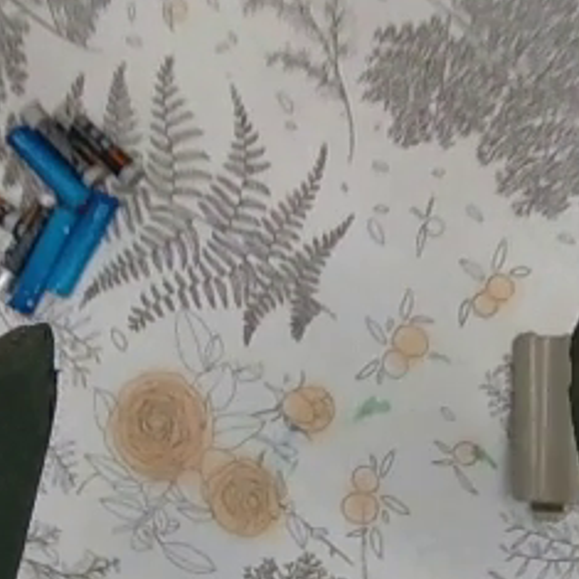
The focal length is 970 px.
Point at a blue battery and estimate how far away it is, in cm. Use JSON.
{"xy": [28, 141], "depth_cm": 37.2}
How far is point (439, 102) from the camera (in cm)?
35.2
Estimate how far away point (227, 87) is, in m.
0.369
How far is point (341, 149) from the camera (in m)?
0.357
